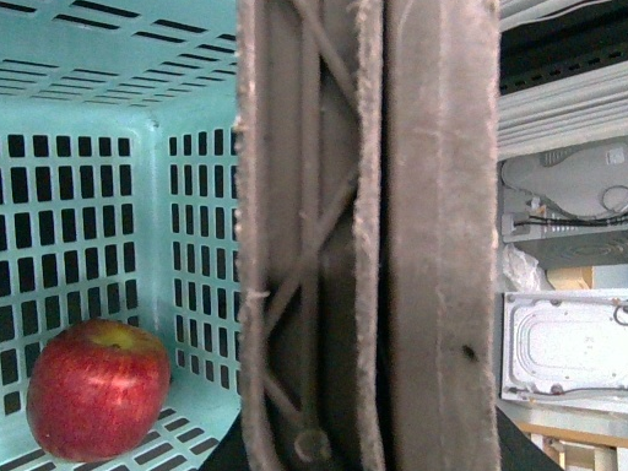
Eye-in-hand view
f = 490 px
[request] Not the pixel distance, the real one: how far is the apple @ (98, 388) from point (42, 319)? (in centimeters) Format: JSON
[reply] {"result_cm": 8}
[request] In this picture, how far from the camera is the apple @ (98, 388)? (in centimeters) Format: JSON
[reply] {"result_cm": 26}
[request] Is it the case that point (183, 86) lies farther from the camera than point (42, 319)? Format: JSON
[reply] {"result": false}
